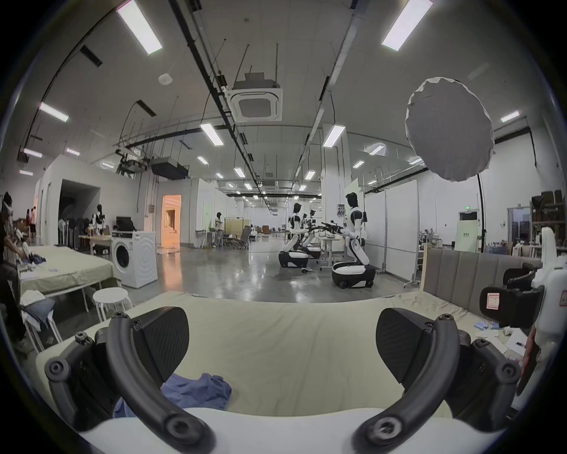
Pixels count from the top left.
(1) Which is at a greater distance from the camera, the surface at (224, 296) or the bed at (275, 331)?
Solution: Probably the surface at (224, 296).
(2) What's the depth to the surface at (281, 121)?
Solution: 590 cm, roughly.
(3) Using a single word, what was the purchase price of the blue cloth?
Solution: Unknown
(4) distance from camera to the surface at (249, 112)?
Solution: Estimated at 284 cm.
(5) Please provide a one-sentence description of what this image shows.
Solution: The image shows a wide-angle view of a large indoor workspace with a pale, cloth-covered surface in the foreground, two dark gripper parts at the lower edge, and several robots standing farther back on a shiny floor.
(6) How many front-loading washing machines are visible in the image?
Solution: There is one front-loading washing machine visible.
